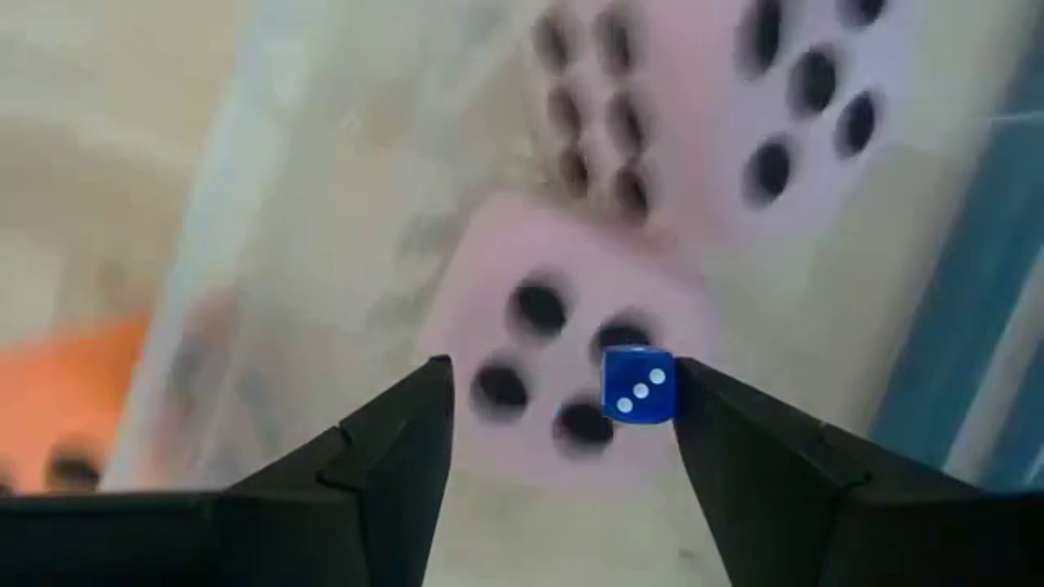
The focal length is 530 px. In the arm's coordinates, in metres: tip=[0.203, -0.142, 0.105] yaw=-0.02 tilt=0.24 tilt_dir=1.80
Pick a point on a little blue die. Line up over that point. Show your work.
Little blue die: at (638, 388)
Going straight down, the gripper lands at: (562, 302)
Error right in the picture ~ 0.013 m
Error up in the picture ~ 0.000 m
Picture right, in the arm's axes = (cos(yaw), sin(yaw)) = (cos(-0.02), sin(-0.02)) = (1.000, -0.020)
Picture up, in the arm's axes = (-sin(yaw), cos(yaw)) = (0.020, 1.000)
Move = error right * picture right + error up * picture up = 0.013 * (1.000, -0.020) + 0.000 * (0.020, 1.000) = (0.013, 0.000) m
Goal = tip + move = (0.203, -0.142) + (0.013, 0.000) = (0.216, -0.142) m
Distance to move = sqrt(0.013**2 + 0.000**2) = 0.013 m
Lined up before moving (within 0.02 m)? 0.013 < 0.02, so yes
